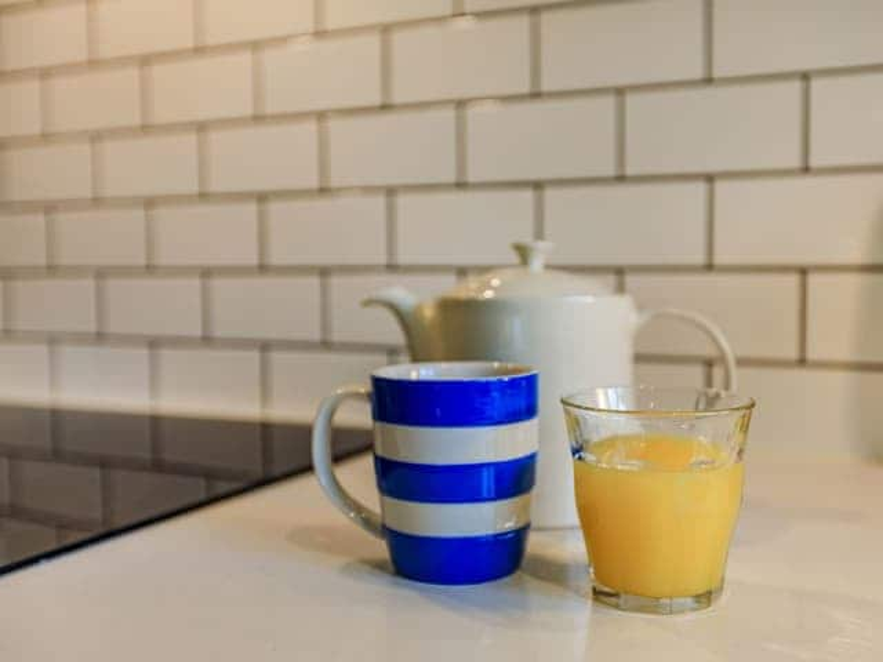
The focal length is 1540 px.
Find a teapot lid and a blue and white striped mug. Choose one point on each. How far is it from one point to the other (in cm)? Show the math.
Teapot lid: pixel (527, 279), depth ≈ 86.8 cm
Blue and white striped mug: pixel (444, 466), depth ≈ 75.2 cm
Difference in the image plane ≈ 10.6 cm
Depth difference = 86.8 - 75.2 = 11.6 cm
Straight-line distance = sqrt(difference in the image plane^2 + depth difference^2) = sqrt(10.6^2 + 11.6^2) = 15.7 cm
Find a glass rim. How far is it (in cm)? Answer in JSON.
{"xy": [661, 413], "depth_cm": 72.4}
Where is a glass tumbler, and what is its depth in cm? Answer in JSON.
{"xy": [658, 491], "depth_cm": 71.6}
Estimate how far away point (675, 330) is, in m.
1.084
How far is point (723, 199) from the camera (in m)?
1.057
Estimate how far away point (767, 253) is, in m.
1.049
